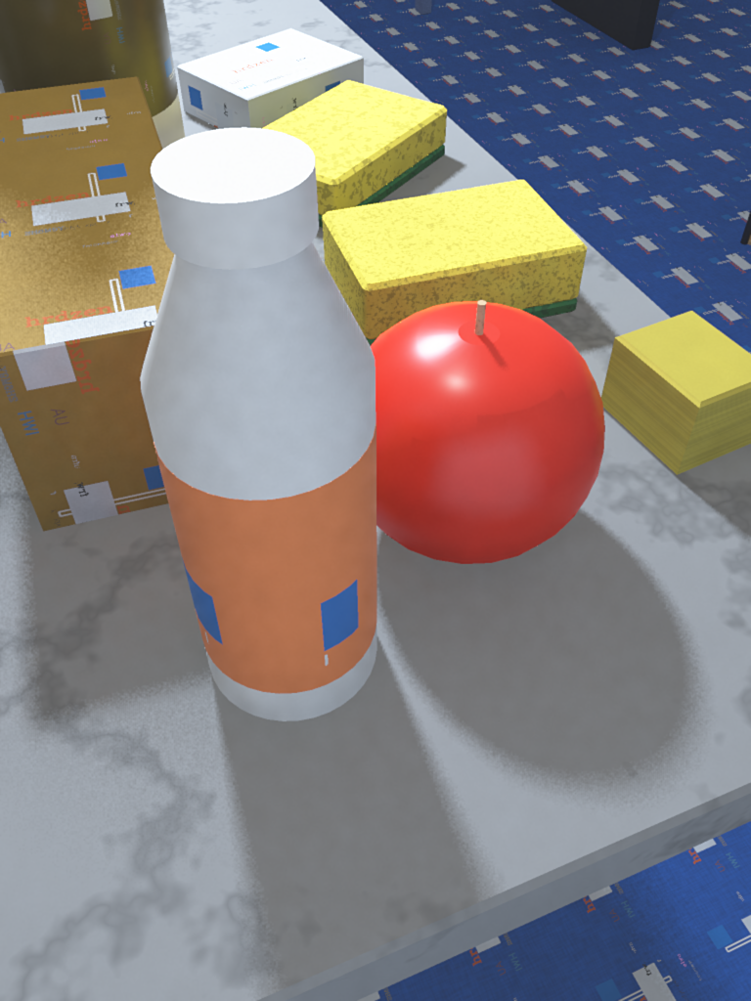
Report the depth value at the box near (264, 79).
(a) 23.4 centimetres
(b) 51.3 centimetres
(b) 51.3 centimetres
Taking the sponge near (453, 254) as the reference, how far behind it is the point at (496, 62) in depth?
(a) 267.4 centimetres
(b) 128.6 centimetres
(a) 267.4 centimetres
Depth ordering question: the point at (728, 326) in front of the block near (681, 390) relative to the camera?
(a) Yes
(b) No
(b) No
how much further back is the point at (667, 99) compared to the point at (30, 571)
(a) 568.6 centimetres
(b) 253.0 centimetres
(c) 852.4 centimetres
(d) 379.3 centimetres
(b) 253.0 centimetres
